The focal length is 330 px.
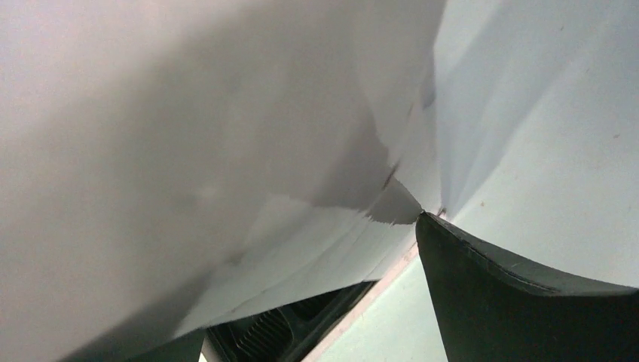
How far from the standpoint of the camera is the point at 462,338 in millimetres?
103

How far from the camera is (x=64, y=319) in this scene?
56 mm

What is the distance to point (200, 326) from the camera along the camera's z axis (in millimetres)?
114

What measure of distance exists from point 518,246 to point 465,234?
164 mm

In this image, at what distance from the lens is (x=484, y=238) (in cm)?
25.2

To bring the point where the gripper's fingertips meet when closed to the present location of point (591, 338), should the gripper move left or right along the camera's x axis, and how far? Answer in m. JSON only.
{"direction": "right", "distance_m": 0.047}

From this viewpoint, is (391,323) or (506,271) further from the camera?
(391,323)

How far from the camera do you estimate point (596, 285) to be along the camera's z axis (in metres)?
0.072

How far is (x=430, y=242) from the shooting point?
0.131m

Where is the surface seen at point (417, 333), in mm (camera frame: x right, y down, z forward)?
(75, 120, 255)

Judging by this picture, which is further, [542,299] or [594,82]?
[594,82]

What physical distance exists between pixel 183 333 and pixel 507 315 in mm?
95

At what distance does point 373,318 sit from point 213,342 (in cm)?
13.2

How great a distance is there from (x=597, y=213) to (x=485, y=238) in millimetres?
76

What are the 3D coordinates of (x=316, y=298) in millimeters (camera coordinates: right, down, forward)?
(-4, 84, 236)

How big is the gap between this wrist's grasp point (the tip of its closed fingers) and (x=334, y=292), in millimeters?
104

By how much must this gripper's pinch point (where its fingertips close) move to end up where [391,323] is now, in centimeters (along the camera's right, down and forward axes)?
(5.7, 9.8, 11.4)

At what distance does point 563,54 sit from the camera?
0.257 metres

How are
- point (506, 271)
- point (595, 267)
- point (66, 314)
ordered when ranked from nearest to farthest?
1. point (66, 314)
2. point (506, 271)
3. point (595, 267)

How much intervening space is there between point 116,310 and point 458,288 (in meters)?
0.096

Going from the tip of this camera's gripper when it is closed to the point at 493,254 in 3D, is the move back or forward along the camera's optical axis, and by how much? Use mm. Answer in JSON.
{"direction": "back", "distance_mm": 55}

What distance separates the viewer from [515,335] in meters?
0.074

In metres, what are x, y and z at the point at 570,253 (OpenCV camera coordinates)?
(0.178, 0.051, 0.230)

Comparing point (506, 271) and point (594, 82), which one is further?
point (594, 82)

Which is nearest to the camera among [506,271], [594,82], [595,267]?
[506,271]

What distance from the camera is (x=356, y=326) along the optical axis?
0.273 m

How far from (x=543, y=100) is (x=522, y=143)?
0.039 metres
